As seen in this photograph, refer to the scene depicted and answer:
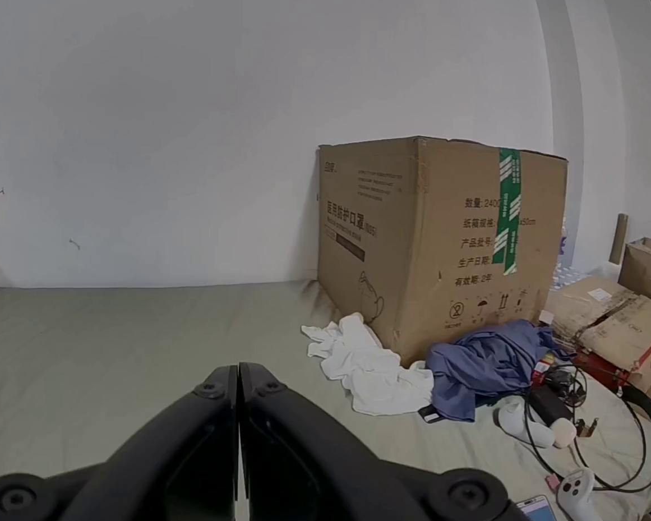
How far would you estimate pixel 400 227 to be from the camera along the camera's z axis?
0.64m

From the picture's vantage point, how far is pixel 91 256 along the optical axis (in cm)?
93.7

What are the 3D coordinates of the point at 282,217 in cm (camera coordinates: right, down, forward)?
(-15.1, -15.2, 112.8)

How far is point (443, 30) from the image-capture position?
1.10 m

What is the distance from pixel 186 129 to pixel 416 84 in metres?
0.91

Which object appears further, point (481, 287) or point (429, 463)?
point (481, 287)

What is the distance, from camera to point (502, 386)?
1.892 ft

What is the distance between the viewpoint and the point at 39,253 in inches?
33.88

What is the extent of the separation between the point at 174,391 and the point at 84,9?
128.4cm

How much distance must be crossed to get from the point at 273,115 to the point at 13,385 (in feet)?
3.60

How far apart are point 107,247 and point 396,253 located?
0.96 meters

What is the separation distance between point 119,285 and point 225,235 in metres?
0.46

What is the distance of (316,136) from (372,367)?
0.80 meters

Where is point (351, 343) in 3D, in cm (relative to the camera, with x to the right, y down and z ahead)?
(6.4, 18.7, 71.8)

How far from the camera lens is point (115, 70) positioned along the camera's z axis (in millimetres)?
777

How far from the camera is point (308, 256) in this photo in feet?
3.95

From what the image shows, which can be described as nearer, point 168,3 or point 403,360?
point 403,360

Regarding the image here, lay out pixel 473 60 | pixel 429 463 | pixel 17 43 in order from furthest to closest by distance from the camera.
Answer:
pixel 473 60 → pixel 17 43 → pixel 429 463

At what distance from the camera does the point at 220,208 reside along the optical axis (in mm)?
1045

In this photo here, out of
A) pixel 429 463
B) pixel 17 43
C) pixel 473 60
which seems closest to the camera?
pixel 429 463

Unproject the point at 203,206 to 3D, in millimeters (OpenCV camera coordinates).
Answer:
(-414, -184, 1025)

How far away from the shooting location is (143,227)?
0.97 meters

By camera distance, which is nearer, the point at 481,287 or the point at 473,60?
the point at 481,287
